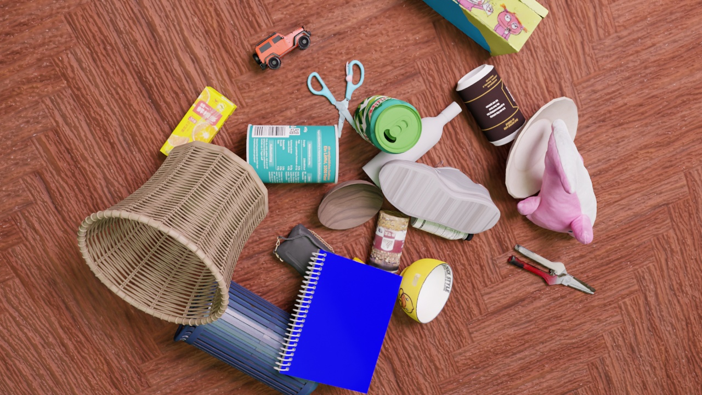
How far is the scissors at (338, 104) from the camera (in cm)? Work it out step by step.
Opposite edges: (354, 60), (355, 129)
Actual span across the view ≈ 12.1 cm
Apparent span = √((355 − 354)² + (129 − 60)²) = 69 px
Focal length ≈ 500 px
Depth = focal length × actual span / apparent span = 500 × 12.1 / 69 = 87.7 cm
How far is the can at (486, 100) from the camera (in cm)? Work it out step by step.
Opposite edges: (470, 71), (513, 140)
Actual span across the view ≈ 14.0 cm
Apparent span = √((513 − 470)² + (140 − 71)²) = 81 px
Depth = focal length × actual span / apparent span = 500 × 14.0 / 81 = 86.4 cm
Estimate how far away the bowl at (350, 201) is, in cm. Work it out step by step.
Opposite edges: (319, 204), (382, 204)
Actual span across the view ≈ 11.1 cm
Apparent span = 382 − 319 = 63 px
Depth = focal length × actual span / apparent span = 500 × 11.1 / 63 = 88.1 cm
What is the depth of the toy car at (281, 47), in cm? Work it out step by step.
Opposite edges: (259, 66), (309, 31)
Actual span across the view ≈ 10.0 cm
Apparent span = √((309 − 259)² + (66 − 31)²) = 61 px
Depth = focal length × actual span / apparent span = 500 × 10.0 / 61 = 82.0 cm
